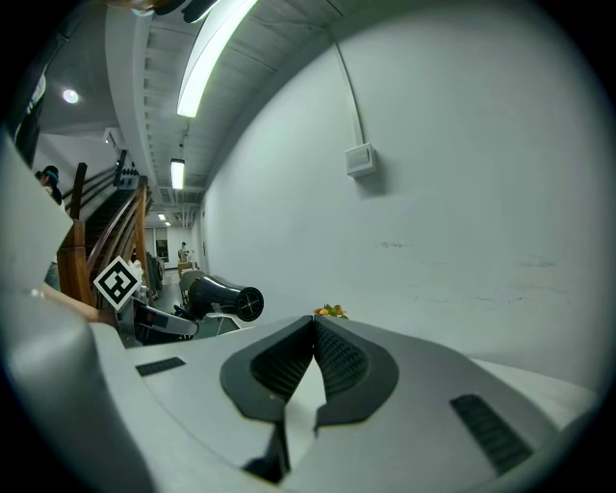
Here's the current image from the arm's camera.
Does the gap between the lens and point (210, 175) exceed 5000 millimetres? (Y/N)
N
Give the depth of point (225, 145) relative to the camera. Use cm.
Maybe 152.3 centimetres.
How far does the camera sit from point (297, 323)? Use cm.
Point (297, 323) sits about 9.6 centimetres away.
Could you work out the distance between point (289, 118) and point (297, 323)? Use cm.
94.1 centimetres or so.
